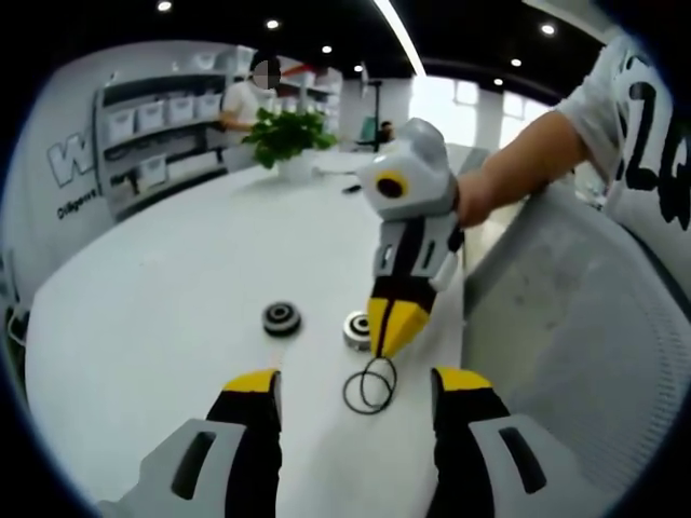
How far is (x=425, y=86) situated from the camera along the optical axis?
12.642ft

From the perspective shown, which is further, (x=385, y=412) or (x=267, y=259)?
(x=267, y=259)

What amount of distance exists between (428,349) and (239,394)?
0.198 meters

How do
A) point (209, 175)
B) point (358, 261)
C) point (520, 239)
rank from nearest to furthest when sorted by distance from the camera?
point (520, 239) < point (358, 261) < point (209, 175)

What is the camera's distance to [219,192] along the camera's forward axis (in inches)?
30.69

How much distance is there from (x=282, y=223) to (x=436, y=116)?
5.251m

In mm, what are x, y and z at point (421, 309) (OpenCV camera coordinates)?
(53, 34, 170)

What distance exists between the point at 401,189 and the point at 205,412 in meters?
0.266

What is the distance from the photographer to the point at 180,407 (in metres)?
0.142

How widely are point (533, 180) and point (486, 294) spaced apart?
0.178 m

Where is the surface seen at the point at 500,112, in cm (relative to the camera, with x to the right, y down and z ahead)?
(329.4, -341.4, 348.8)

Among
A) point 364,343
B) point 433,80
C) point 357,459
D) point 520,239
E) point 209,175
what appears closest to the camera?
point 357,459

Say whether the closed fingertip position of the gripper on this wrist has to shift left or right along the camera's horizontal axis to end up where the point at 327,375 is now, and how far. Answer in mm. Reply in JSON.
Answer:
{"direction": "left", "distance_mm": 27}

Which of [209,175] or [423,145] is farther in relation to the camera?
[209,175]

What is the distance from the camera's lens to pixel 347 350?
0.733 ft

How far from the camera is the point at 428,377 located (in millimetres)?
195

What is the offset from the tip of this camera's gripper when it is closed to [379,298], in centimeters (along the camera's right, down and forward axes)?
(1.9, -3.0, 7.8)

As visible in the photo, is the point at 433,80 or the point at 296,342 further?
the point at 433,80

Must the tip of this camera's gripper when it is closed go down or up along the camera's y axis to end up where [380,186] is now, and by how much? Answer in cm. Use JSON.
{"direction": "up", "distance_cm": 12.5}

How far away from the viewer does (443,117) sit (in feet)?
13.298

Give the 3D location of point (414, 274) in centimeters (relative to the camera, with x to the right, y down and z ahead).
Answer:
(4.9, 0.8, 18.2)

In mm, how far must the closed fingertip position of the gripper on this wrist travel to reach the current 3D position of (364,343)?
102

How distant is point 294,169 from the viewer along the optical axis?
80.8 centimetres

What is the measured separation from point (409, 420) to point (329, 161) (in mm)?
1423

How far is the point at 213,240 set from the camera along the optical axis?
1.392 feet

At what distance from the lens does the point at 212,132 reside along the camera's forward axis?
6.959 feet

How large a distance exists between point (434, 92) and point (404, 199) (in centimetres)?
559.6
